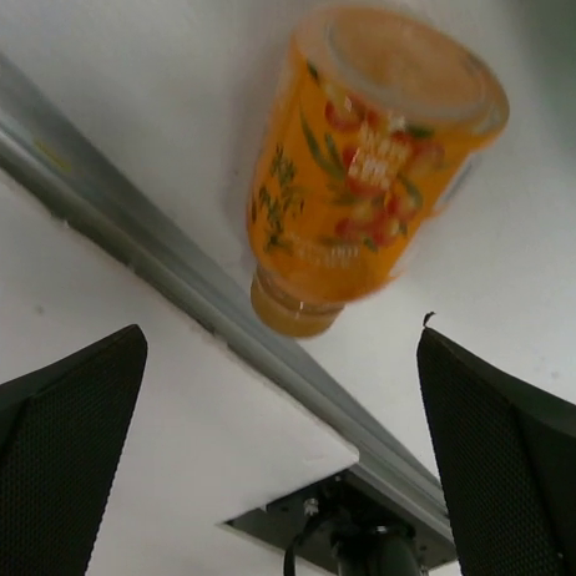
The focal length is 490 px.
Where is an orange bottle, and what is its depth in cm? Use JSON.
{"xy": [384, 109], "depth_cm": 11.6}
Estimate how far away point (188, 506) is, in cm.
34.6
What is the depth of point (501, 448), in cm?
8.7
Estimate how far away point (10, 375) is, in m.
0.248
